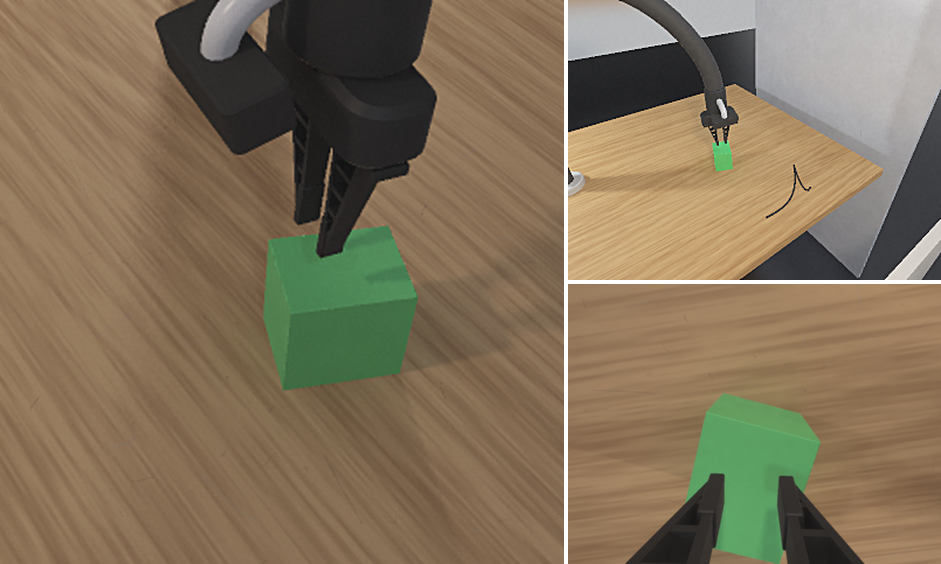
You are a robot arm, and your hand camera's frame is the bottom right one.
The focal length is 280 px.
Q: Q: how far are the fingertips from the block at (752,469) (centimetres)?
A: I'd put it at 2.5 cm.
